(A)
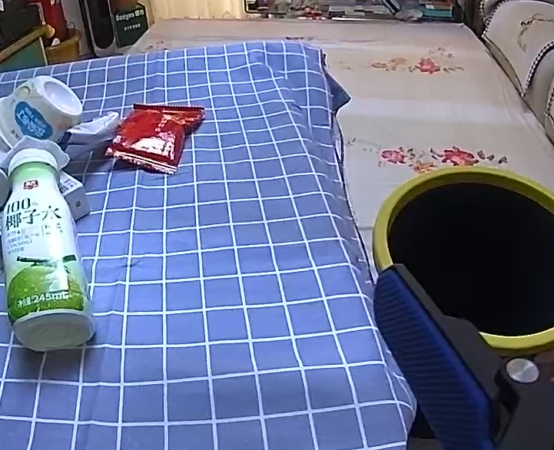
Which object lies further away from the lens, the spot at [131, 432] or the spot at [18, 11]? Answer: spot at [18, 11]
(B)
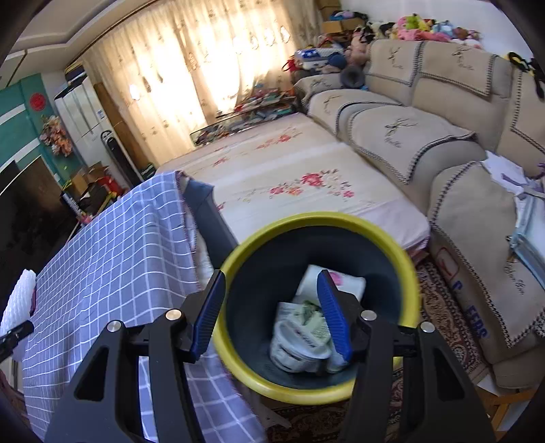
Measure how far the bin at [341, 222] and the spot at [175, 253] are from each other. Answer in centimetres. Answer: 24.5
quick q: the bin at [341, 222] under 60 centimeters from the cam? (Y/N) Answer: Y
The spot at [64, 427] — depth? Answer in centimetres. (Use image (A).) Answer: 23.5
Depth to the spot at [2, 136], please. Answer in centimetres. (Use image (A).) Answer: 36.9
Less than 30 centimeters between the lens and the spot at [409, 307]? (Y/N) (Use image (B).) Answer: Y
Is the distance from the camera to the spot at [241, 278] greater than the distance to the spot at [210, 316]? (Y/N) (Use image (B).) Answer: Y
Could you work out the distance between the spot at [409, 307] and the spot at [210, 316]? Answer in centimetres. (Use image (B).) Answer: 18.5
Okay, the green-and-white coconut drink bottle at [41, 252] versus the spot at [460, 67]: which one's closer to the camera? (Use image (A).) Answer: green-and-white coconut drink bottle at [41, 252]
